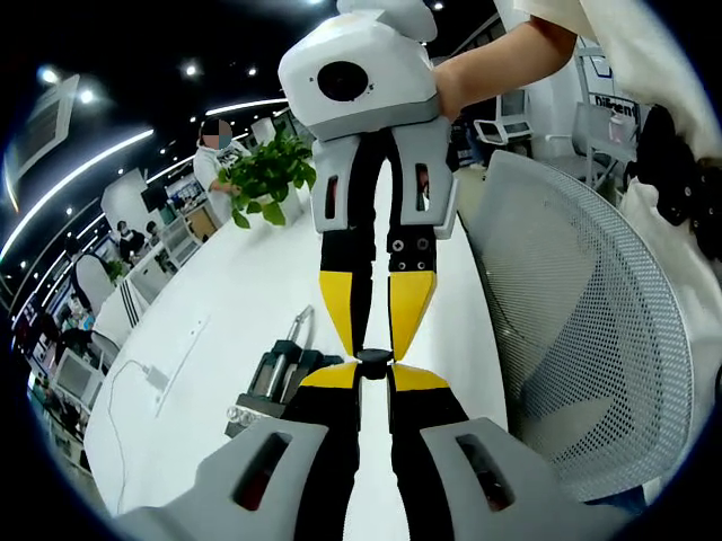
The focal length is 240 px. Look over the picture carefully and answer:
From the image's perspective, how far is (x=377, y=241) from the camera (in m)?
0.492

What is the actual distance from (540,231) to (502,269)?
0.281 feet

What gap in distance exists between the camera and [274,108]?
480.1 centimetres

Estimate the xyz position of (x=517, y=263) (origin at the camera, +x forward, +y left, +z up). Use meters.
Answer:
(0.267, -0.190, 0.001)

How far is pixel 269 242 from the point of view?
70.2cm

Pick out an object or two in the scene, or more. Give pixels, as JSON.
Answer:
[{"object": "mesh chair", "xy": [586, 338]}]

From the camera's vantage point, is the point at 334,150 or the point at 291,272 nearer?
the point at 334,150

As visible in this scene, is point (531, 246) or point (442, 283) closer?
point (531, 246)

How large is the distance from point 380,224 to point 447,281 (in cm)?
25.1

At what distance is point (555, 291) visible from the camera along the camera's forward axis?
0.635ft

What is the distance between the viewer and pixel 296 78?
78 millimetres

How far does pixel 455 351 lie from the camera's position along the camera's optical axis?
0.249 metres

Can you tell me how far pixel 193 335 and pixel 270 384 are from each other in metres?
0.358

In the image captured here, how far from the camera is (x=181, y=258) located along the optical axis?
252.5 centimetres

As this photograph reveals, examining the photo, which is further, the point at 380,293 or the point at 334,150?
the point at 380,293

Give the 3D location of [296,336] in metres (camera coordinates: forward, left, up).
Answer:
(0.299, 0.098, -0.097)

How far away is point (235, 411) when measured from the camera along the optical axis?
7.83 inches
